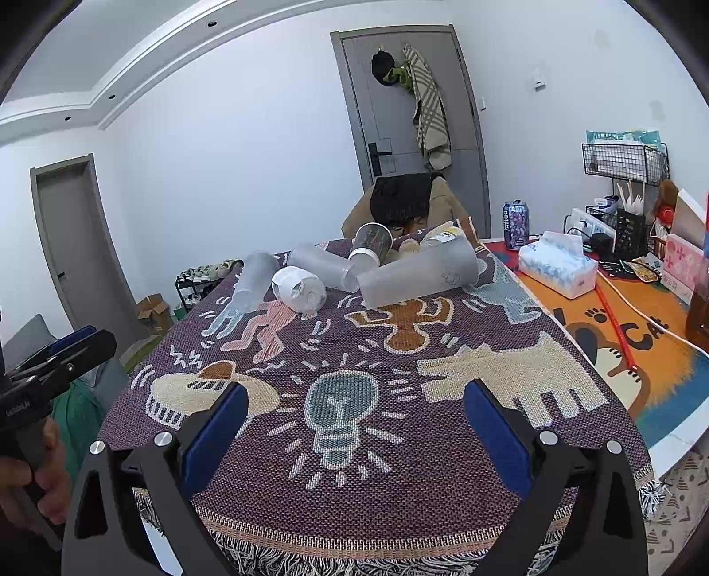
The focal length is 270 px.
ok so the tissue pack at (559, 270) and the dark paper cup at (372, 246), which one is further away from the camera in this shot dark paper cup
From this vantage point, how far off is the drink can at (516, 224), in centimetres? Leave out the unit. 52.2
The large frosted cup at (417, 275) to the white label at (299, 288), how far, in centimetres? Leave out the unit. 18.8
